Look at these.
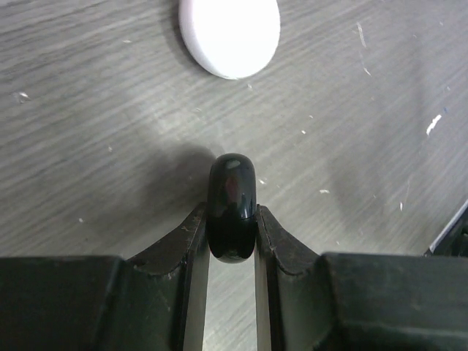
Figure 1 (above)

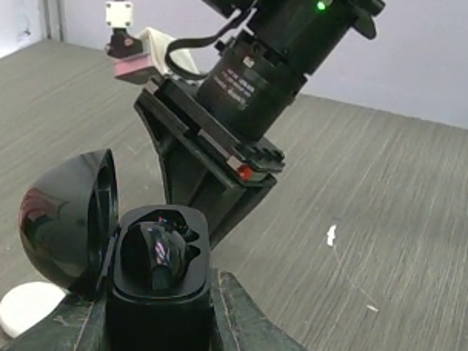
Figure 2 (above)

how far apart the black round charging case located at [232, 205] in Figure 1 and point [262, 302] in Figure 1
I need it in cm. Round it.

4

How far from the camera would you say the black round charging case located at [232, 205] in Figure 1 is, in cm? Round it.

11

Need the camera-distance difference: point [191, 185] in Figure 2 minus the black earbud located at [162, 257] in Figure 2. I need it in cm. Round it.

31

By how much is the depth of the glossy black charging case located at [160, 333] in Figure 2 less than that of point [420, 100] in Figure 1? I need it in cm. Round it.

16

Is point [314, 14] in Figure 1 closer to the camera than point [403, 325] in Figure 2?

Yep

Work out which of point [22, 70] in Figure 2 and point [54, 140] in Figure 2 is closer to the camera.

point [54, 140] in Figure 2

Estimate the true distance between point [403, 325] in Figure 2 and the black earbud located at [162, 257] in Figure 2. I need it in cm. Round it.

37

